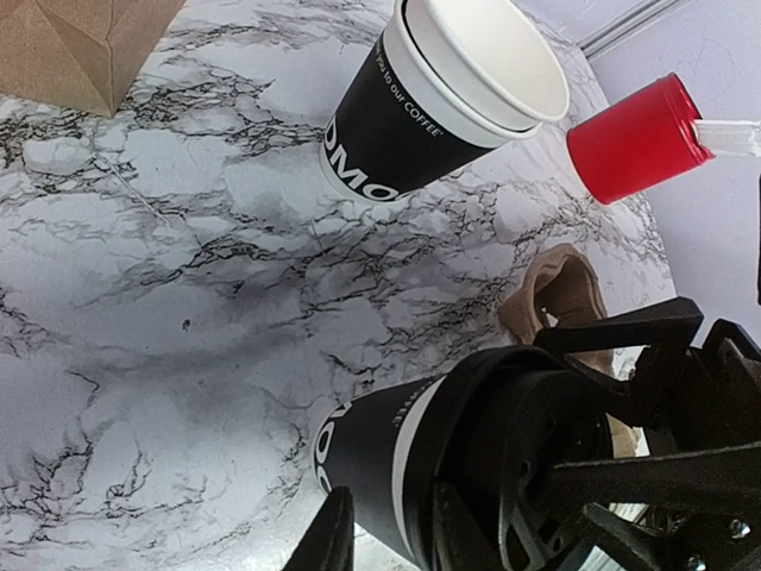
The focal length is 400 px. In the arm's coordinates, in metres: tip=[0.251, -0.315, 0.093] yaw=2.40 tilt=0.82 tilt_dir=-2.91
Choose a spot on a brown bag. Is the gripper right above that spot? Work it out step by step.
Brown bag: pixel (75, 54)
Where the gripper would land: (391, 502)
Error right in the picture ~ -0.122 m
Error up in the picture ~ 0.162 m
Picture right, in the arm's axes = (cos(yaw), sin(yaw)) = (cos(2.40), sin(2.40)) = (-0.737, 0.675)
Picture up, in the arm's axes = (-sin(yaw), cos(yaw)) = (-0.675, -0.737)
Move = error right * picture right + error up * picture up = -0.122 * (-0.737, 0.675) + 0.162 * (-0.675, -0.737) = (-0.019, -0.202) m
Goal = tip + move = (0.251, -0.315) + (-0.019, -0.202) = (0.232, -0.517) m
Distance to move = sqrt((-0.019)**2 + (-0.202)**2) = 0.203 m
Lined up (within 0.02 m)? 0.203 >= 0.02, so no
